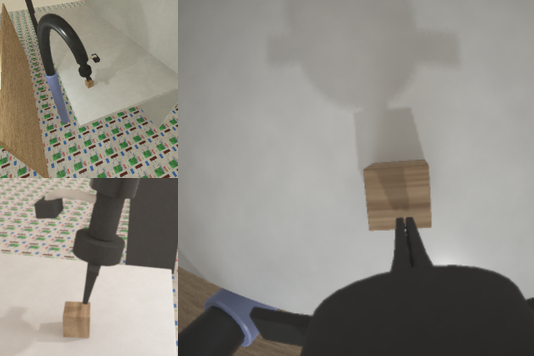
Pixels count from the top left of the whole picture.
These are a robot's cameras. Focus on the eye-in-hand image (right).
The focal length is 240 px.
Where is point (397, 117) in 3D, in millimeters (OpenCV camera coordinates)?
(35, -51, 199)

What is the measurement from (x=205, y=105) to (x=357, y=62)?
0.19 m

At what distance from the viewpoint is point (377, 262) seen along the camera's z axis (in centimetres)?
22.4

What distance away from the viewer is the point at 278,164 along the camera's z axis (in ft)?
0.76

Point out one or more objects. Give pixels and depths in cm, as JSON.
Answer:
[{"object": "block", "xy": [397, 194], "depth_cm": 16.3}]

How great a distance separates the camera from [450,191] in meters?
0.20

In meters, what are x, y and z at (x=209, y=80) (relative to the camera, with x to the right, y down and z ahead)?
(-0.180, -0.113, 0.238)

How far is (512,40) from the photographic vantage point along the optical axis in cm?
16.2

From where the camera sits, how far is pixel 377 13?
0.19 metres

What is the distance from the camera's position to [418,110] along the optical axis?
0.19 m

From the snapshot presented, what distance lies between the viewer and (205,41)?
0.23 meters

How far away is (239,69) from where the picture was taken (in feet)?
0.74
